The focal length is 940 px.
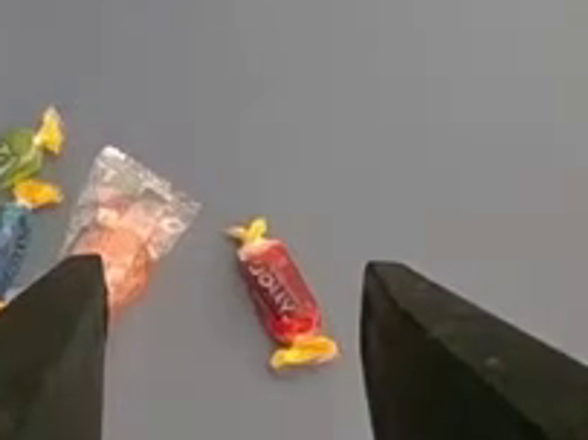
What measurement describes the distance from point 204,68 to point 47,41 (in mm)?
59

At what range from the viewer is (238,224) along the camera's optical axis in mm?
316

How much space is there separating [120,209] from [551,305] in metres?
0.14

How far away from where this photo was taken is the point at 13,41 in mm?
335

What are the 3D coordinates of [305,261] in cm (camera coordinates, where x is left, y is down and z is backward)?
(-0.3, 1.3, -31.3)

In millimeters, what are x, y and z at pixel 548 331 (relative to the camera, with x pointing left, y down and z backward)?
(-79, 34, -315)

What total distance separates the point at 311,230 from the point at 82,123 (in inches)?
3.48

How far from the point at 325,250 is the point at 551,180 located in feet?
0.28

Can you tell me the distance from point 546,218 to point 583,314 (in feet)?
0.11

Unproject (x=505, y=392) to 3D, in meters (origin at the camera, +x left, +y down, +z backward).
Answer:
(-0.016, 0.013, -0.078)

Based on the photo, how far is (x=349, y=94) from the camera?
1.136 ft

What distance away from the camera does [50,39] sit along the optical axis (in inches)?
13.32

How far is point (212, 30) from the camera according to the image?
0.35m

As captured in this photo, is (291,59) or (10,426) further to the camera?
(291,59)

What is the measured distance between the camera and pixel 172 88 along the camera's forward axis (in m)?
0.34

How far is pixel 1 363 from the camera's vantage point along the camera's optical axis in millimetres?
75

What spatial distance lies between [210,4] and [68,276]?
0.900 ft

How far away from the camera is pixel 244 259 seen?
0.994ft

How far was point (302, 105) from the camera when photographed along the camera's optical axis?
34.1 cm
